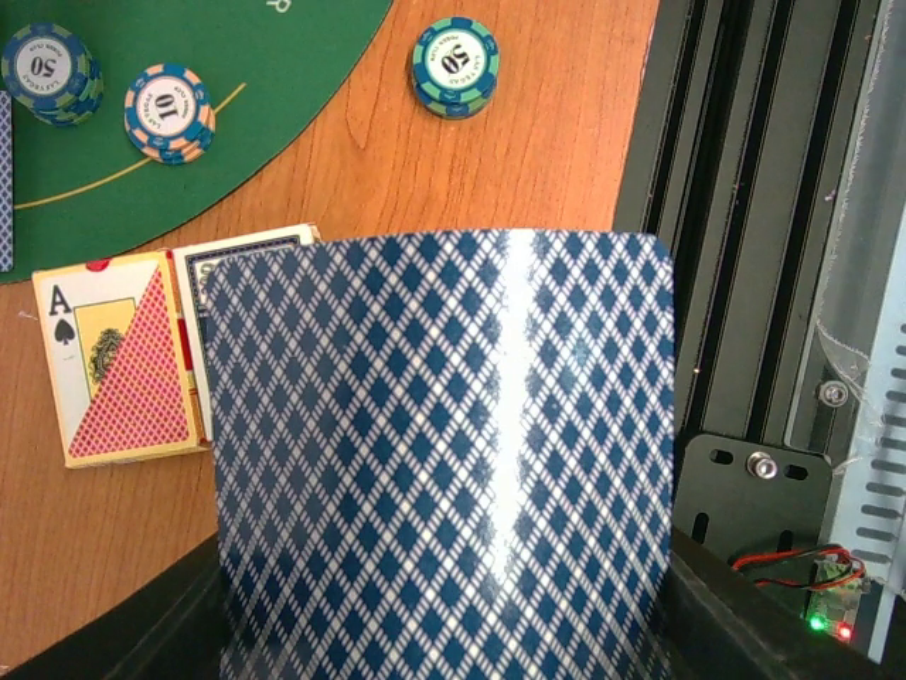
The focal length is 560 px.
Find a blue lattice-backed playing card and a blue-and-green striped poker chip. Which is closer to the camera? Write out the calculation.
Blue lattice-backed playing card: pixel (445, 404), depth ~ 5.9 cm
Blue-and-green striped poker chip: pixel (463, 77), depth ~ 25.4 cm
Comparison: 5.9 < 25.4
Answer: blue lattice-backed playing card
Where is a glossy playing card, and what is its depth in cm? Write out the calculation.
Position in the image: (128, 403)
Opposite edges: (101, 262), (136, 457)
Apparent size = sqrt((136 - 101)**2 + (457 - 262)**2) = 198 px
Real size ~ 9.0 cm
Distance = focal length * real size / apparent size = 560 * 9.0 / 198 = 25.5 cm
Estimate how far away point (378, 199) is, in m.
0.267
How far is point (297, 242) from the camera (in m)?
0.250
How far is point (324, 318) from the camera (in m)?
0.063
